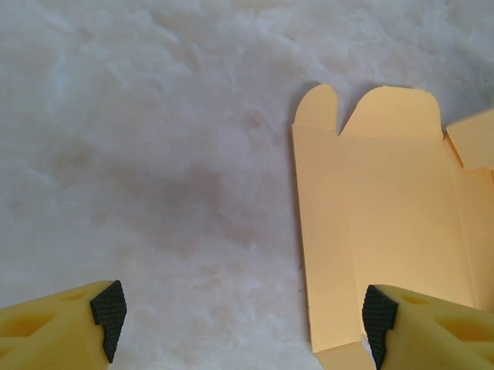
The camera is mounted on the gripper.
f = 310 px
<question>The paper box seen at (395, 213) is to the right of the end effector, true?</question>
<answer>yes</answer>
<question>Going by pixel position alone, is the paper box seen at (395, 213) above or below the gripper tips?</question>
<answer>above</answer>
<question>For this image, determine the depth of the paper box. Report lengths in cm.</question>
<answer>approx. 22.6cm</answer>
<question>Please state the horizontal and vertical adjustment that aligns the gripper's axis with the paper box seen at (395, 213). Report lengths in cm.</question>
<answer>right: 11.3cm and down: 4.5cm</answer>
